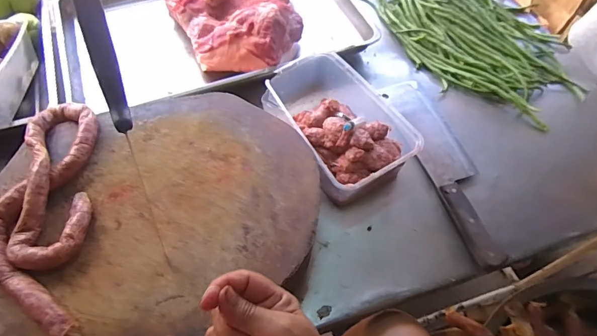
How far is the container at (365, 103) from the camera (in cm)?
63.5
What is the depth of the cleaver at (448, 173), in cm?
62.8
